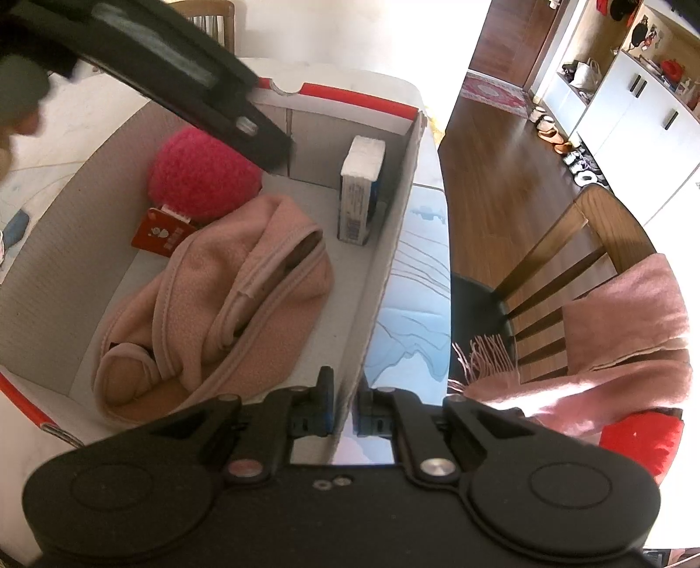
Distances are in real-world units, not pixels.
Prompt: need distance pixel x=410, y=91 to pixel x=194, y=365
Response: approximately 482 mm

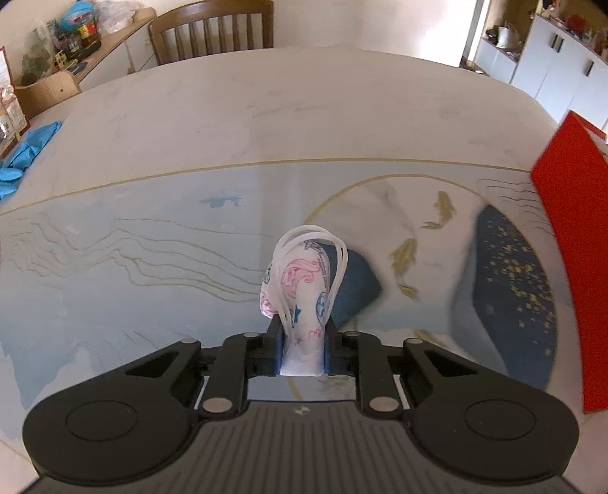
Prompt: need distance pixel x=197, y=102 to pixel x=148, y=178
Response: approximately 137 mm

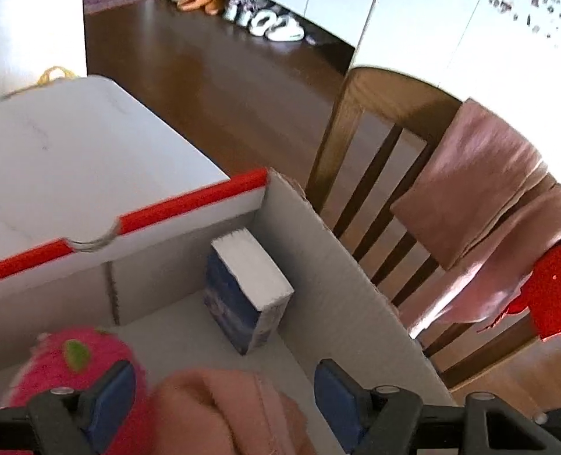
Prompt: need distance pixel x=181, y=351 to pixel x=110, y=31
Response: approximately 2184 mm

